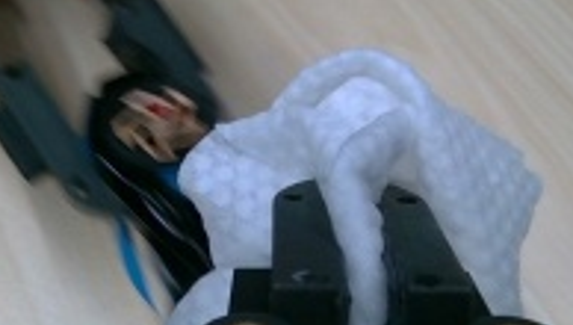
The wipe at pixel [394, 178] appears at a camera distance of 10.4 cm.
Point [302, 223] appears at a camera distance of 8.7 cm.
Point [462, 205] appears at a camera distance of 10.1 cm.
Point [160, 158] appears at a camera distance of 13.5 cm.
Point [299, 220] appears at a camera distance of 8.8 cm.
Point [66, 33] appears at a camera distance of 23.1 cm.
